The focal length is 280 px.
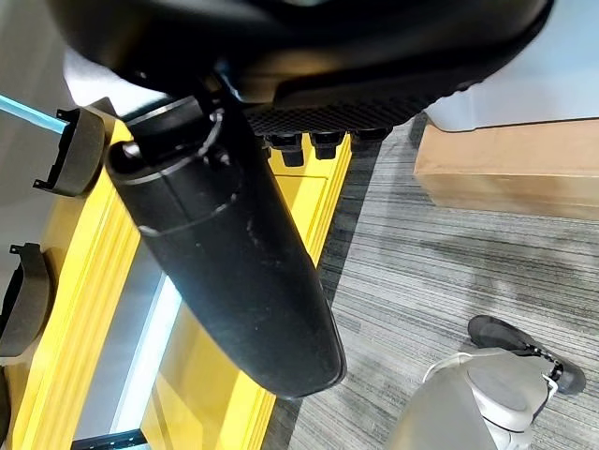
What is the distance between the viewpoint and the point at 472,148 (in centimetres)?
50.6

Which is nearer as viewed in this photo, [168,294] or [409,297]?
[409,297]

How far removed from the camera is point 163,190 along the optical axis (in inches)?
2.36

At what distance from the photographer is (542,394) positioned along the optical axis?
327 millimetres

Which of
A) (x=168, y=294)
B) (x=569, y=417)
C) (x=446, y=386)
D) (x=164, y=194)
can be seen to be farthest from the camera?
(x=168, y=294)

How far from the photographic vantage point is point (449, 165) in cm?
52.7

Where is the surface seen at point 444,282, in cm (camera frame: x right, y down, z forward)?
(33.0, 11.3, 64.3)

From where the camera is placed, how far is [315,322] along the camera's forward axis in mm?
92

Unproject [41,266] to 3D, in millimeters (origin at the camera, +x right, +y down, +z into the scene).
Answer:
(-403, 54, 445)

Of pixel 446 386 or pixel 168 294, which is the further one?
pixel 168 294

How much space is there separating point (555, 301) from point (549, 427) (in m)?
0.219

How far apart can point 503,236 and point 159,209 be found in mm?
700

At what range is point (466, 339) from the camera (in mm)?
589

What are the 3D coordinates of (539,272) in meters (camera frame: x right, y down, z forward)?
(0.460, 0.076, 0.541)

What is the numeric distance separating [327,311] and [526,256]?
638 mm

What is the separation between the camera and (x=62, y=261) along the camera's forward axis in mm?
459

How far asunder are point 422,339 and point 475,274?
7.29 inches

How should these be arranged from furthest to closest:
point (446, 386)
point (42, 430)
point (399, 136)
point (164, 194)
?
point (399, 136) → point (42, 430) → point (446, 386) → point (164, 194)

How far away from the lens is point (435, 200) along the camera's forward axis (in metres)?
0.664

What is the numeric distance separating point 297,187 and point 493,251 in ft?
1.526

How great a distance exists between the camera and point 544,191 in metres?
0.472

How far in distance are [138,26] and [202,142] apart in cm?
2.2

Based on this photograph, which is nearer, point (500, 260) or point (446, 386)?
point (446, 386)
